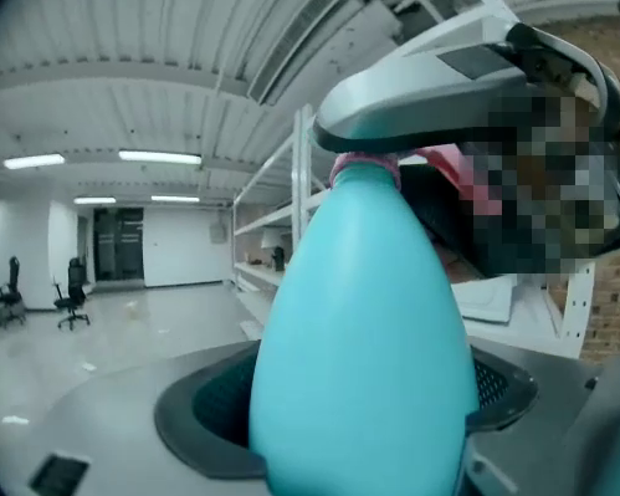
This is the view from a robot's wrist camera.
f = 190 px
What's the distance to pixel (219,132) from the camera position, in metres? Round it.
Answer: 2.50 metres
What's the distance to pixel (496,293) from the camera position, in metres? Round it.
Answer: 0.27 metres
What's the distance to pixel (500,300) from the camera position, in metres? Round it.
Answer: 0.27 metres
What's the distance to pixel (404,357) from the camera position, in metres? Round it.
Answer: 0.05 metres
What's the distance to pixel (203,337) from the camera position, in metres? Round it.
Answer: 2.51 metres
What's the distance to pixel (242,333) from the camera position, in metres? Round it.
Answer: 2.65 metres
